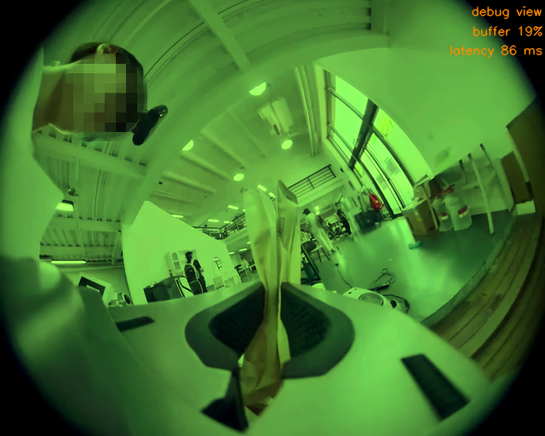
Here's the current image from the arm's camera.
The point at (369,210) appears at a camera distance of 4.2 metres.
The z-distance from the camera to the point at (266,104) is 3.8 metres.
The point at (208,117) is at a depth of 1.1 metres.
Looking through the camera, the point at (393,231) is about 2.4 metres away.
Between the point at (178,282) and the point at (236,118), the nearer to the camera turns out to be the point at (178,282).
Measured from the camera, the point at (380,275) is 1.2 metres away.
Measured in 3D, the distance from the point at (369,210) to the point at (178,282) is 6.1 metres.
